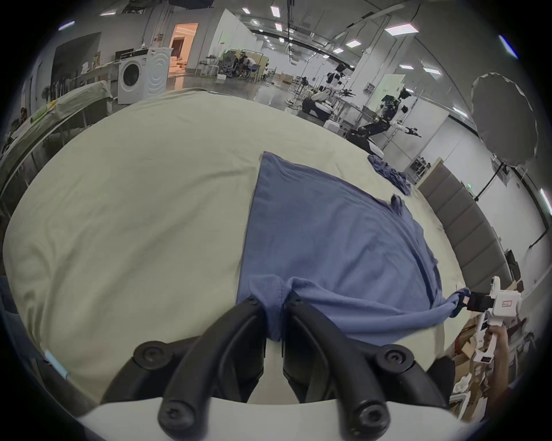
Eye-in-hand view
The spot at x=252, y=97 appears at a camera distance of 289 centimeters.
Taking depth into account, the spot at x=356, y=316 and the spot at x=170, y=309 are 23 centimeters apart.
Measured from the camera, the spot at x=175, y=155 is 27 centimeters away.
The distance from the camera to the spot at x=202, y=207 is 22 centimeters.
The estimated depth of the spot at x=170, y=309 from the camera is 13 centimeters.
The range from the camera to the spot at x=356, y=316 is 19 centimeters.
